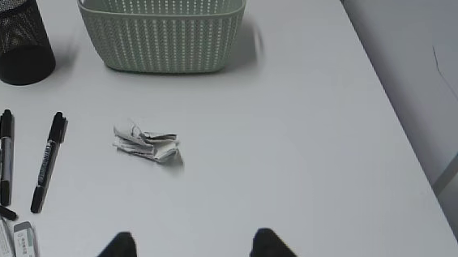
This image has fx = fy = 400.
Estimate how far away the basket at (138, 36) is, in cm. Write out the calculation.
Real size ≈ 17.2 cm
Opposite edges: (90, 36), (235, 36)
Size in pixels = 235 − 90 = 145 px
Distance = focal length × real size ÷ size in pixels = 400 × 17.2 ÷ 145 = 47.4 cm
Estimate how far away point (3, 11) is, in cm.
43.2
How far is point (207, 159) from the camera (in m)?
0.42
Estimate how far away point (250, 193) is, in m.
0.39
